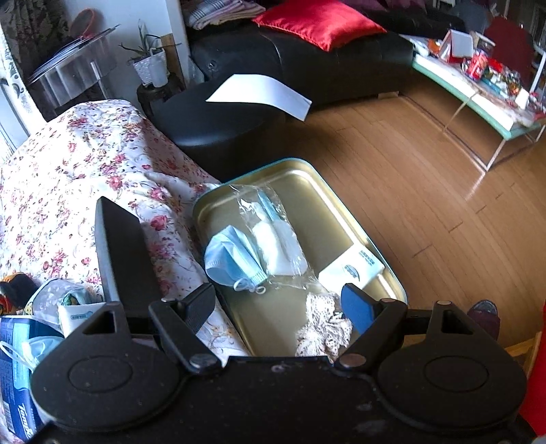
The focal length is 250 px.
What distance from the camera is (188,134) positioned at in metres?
0.516

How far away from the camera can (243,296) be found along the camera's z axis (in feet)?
0.992

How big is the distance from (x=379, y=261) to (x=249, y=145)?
385 mm

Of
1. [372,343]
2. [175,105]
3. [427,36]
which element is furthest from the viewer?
[427,36]

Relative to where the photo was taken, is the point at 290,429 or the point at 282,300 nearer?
the point at 290,429

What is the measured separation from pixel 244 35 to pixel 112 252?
926 mm

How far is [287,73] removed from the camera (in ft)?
2.494

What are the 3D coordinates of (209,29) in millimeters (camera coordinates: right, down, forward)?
(-295, -820, 802)

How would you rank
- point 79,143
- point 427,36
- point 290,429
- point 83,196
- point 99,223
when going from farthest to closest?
point 427,36, point 79,143, point 83,196, point 99,223, point 290,429

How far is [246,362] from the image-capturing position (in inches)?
2.23

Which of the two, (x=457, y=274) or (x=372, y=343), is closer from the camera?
(x=372, y=343)

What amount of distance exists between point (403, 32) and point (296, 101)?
151.5 cm

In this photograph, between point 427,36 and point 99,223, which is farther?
point 427,36

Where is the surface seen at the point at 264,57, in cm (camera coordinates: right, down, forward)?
(-5.0, -55.1, 70.5)

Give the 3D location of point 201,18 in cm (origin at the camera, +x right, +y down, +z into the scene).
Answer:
(-32.7, -86.5, 76.9)

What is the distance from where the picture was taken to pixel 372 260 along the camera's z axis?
0.994ft

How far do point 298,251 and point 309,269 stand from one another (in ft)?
0.089

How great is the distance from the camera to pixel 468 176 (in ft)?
2.629

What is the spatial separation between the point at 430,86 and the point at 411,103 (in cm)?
32.8

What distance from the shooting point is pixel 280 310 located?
0.289 metres

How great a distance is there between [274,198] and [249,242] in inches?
3.79

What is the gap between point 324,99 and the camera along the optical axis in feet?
3.086

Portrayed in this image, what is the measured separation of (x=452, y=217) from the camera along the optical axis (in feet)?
2.304
